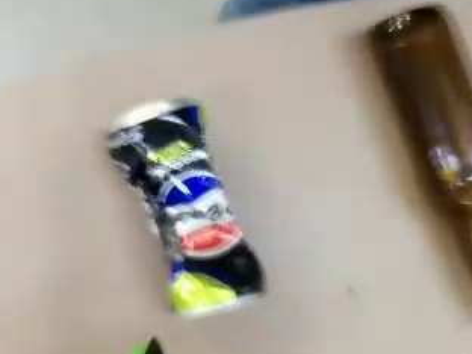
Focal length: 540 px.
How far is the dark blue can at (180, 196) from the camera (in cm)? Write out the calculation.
True span ≈ 11.5 cm
Endpoints: (144, 103), (223, 307)
Apparent span = √((223 - 144)² + (307 - 103)²) = 219 px
Distance from the camera = focal length · true span / apparent span = 540 · 11.5 / 219 = 28.4 cm
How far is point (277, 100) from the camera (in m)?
0.323
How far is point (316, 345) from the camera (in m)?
0.319
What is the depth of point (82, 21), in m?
0.988
